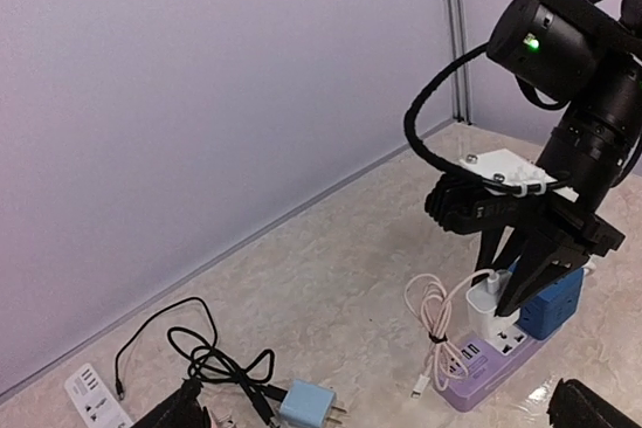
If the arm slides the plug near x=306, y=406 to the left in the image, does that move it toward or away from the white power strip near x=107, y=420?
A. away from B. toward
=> B. toward
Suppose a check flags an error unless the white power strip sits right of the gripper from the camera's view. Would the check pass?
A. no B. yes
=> A. no
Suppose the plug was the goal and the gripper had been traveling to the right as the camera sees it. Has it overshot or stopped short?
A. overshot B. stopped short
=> A. overshot
